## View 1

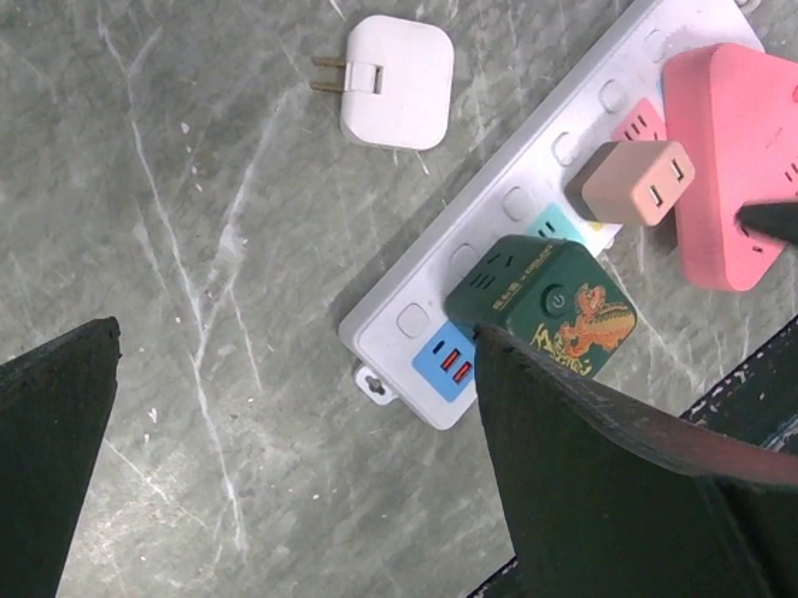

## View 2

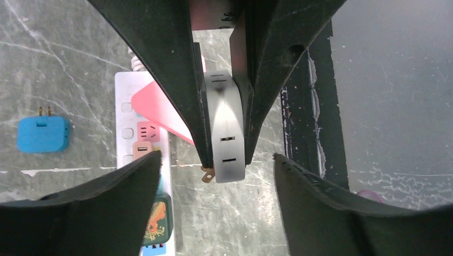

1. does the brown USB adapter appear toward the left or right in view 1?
Right
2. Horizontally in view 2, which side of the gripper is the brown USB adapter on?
Left
